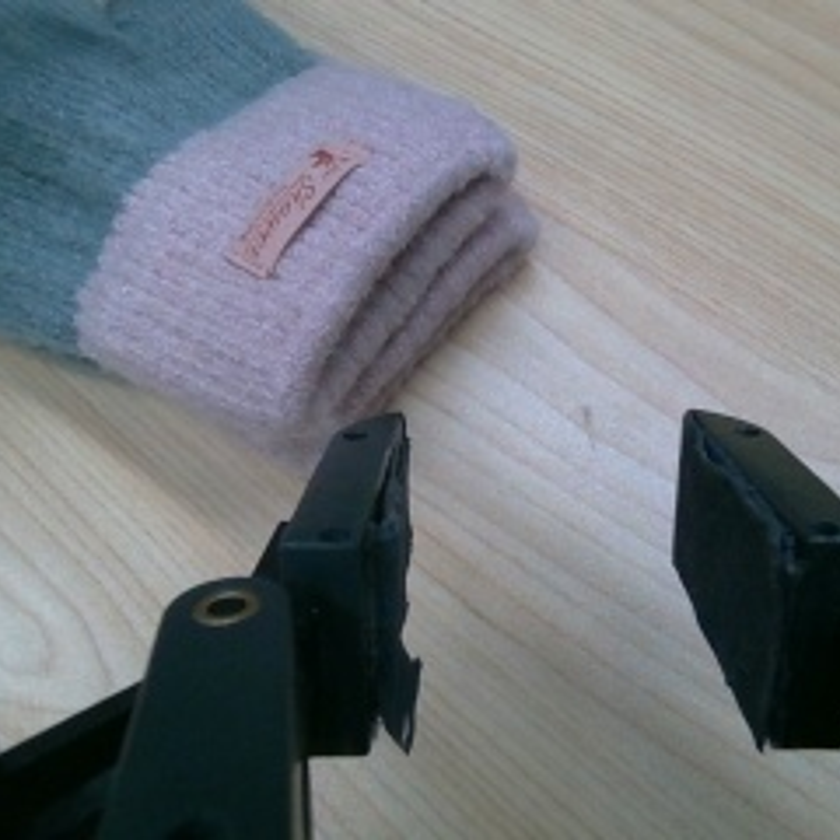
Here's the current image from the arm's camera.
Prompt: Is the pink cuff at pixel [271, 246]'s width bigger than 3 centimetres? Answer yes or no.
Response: Yes

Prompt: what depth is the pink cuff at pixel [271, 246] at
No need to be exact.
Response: 13 centimetres

